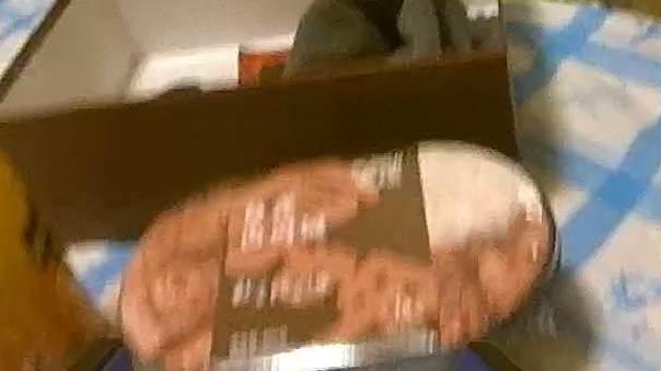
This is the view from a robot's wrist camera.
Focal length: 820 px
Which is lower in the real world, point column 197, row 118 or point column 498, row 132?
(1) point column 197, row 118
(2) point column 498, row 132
(2) point column 498, row 132
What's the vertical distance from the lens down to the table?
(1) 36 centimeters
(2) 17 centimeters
(1) 36 centimeters
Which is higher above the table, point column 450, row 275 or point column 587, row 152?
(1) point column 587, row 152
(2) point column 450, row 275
(2) point column 450, row 275
